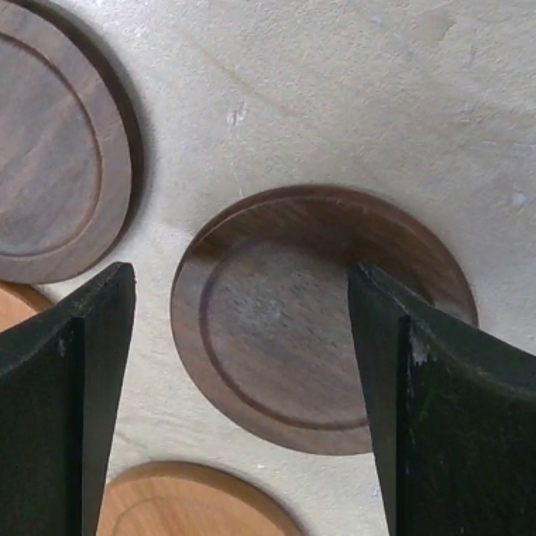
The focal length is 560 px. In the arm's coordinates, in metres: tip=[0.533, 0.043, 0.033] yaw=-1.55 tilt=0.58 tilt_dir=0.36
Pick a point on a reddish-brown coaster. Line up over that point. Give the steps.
Reddish-brown coaster: pixel (261, 329)
Where the gripper would land: (248, 257)
Error right in the image: about 0.004 m
Error up in the image: about -0.024 m
Image right, in the arm's axes = (cos(yaw), sin(yaw)) = (cos(-1.55), sin(-1.55)) = (0.021, -1.000)
Image up, in the arm's axes = (-sin(yaw), cos(yaw)) = (1.000, 0.021)
Move = error right * image right + error up * image up = 0.004 * (0.021, -1.000) + (-0.024) * (1.000, 0.021) = (-0.024, -0.005) m
Target = tip + move = (0.533, 0.043) + (-0.024, -0.005) = (0.509, 0.038) m
Length of the move = sqrt((-0.024)^2 + (-0.005)^2) = 0.025 m
Lined up to begin with (within 0.02 m)? 0.025 >= 0.02, so no
